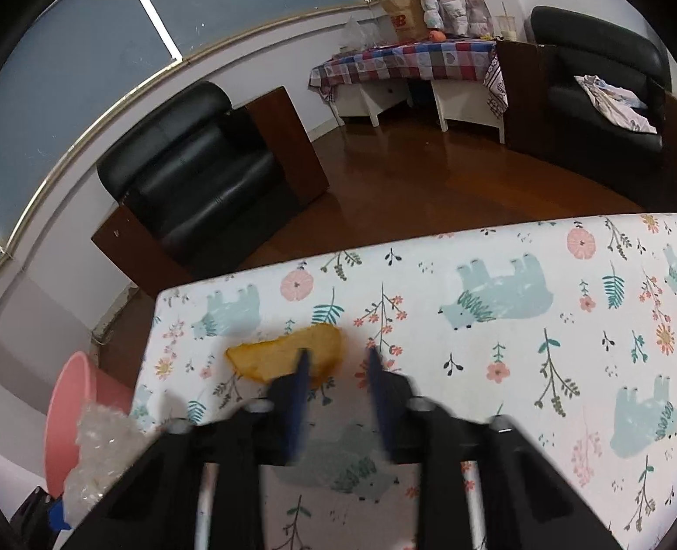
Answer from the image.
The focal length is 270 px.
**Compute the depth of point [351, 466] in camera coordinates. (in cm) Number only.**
10.1

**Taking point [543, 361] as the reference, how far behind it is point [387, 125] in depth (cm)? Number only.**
147.3

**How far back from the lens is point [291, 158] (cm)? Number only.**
100.4

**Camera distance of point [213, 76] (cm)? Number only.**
115.7

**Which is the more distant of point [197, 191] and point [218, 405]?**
point [197, 191]

